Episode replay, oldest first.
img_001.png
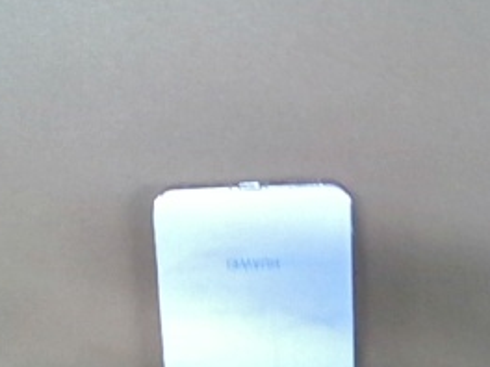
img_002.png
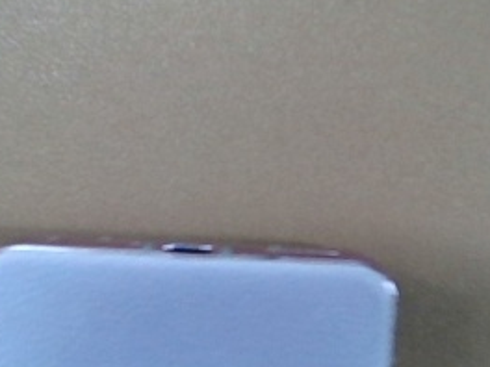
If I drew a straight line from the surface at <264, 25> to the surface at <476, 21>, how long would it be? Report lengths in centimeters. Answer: 4.2
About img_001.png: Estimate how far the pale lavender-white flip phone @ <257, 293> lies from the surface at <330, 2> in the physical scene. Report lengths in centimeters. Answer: 11.2
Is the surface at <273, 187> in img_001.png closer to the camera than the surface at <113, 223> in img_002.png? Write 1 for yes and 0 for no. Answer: 0
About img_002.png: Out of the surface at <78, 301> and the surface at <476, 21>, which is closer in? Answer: surface at <78, 301>
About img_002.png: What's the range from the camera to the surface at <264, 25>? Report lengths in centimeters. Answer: 13.9
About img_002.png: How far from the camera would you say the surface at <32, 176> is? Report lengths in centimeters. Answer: 13.7
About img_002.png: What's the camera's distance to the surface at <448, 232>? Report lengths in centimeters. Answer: 14.6
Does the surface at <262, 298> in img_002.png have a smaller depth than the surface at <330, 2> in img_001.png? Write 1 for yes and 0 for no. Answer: 1
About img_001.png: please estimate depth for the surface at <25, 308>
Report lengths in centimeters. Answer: 28.5
